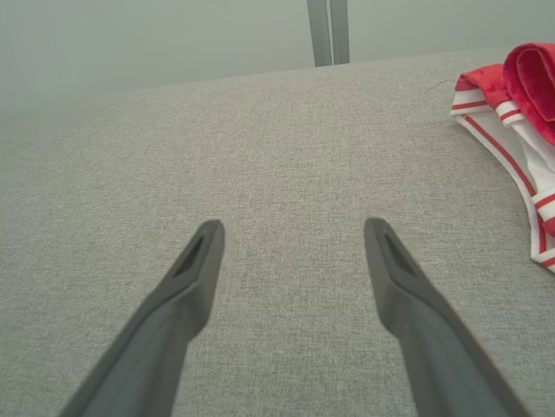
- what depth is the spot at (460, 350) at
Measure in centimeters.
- 6.6cm.
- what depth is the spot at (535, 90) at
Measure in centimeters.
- 21.2cm.
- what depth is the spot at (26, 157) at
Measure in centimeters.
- 39.8cm.
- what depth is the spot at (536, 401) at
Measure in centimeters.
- 15.7cm.
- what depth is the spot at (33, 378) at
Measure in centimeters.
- 21.2cm.
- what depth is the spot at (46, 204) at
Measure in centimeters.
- 31.9cm.
